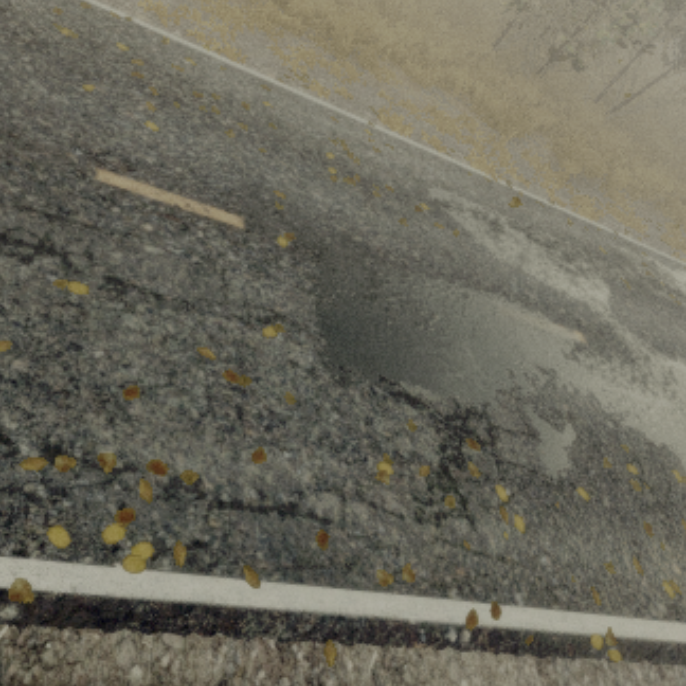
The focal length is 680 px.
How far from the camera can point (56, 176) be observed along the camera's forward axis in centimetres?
571

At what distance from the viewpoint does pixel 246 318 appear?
597cm

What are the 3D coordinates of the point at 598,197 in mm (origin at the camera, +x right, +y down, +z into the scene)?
(5259, -3072, 14403)

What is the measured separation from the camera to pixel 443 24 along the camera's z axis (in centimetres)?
1595

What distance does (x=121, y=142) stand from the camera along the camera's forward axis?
651 cm

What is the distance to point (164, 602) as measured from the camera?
4229 mm

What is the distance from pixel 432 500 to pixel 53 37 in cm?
627

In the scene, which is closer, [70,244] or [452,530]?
[70,244]

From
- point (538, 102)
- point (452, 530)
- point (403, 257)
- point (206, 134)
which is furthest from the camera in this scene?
point (538, 102)

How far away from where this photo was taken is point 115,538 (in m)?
4.23

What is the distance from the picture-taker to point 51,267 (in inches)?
201

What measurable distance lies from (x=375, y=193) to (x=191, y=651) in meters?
6.01

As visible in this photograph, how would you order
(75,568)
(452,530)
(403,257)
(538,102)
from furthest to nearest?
1. (538,102)
2. (403,257)
3. (452,530)
4. (75,568)

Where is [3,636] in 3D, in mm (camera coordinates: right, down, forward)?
(-1880, 1602, 3714)

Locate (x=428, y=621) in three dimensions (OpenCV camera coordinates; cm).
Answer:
(61, 204, 526)

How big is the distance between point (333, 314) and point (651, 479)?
4173 millimetres

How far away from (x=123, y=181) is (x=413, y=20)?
36.9ft

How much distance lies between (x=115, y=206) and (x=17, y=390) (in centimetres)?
216

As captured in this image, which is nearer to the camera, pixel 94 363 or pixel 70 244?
pixel 94 363

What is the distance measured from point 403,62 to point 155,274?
9.52m

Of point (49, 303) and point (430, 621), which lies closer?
point (49, 303)

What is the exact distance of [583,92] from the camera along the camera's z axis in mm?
19475

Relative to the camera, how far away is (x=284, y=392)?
5.71 metres
